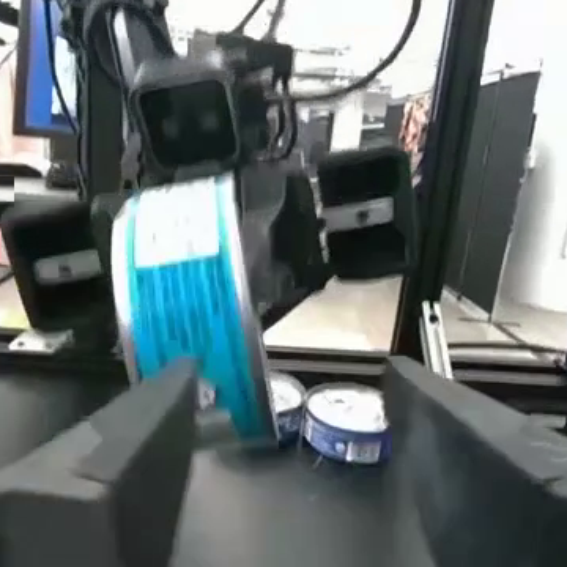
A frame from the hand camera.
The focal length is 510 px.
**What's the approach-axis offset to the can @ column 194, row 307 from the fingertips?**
2.6cm

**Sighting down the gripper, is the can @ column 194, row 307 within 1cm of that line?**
no

